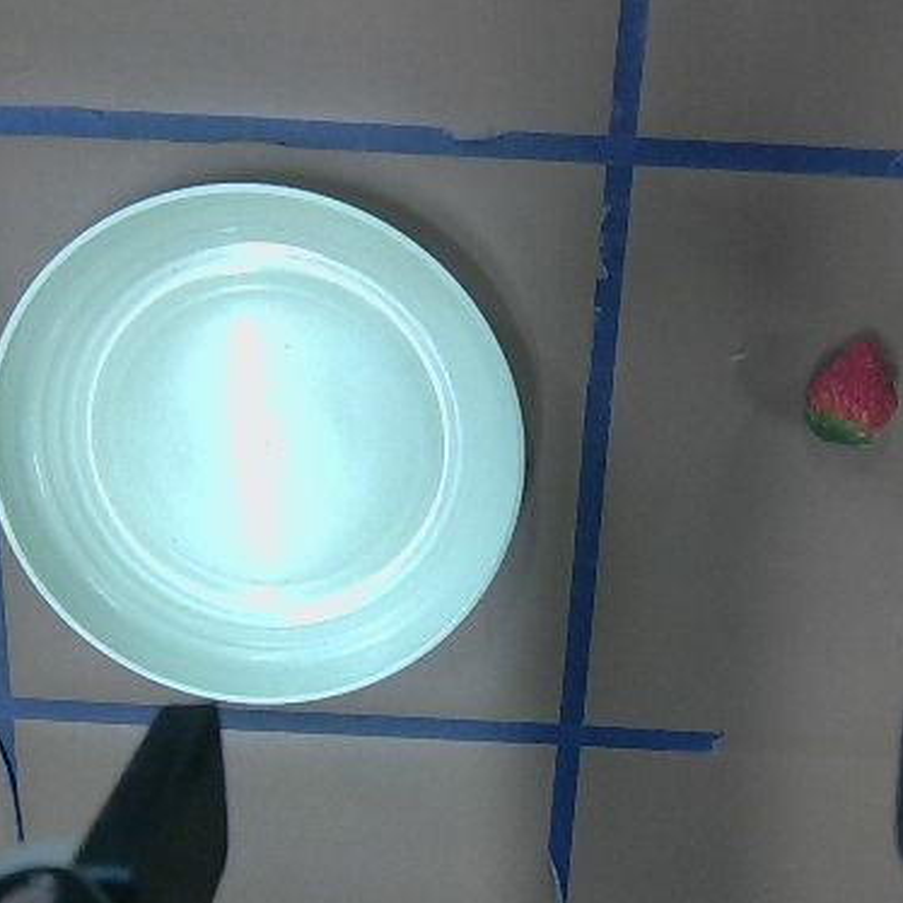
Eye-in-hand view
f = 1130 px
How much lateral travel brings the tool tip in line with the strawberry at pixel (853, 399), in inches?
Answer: Something like 4.6 in to the right.
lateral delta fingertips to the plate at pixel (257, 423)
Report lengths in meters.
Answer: Looks like 0.101 m to the left.
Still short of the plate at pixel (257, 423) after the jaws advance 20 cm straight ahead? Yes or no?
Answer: yes
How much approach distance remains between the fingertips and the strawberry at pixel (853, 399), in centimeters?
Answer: The strawberry at pixel (853, 399): 25.3 cm.
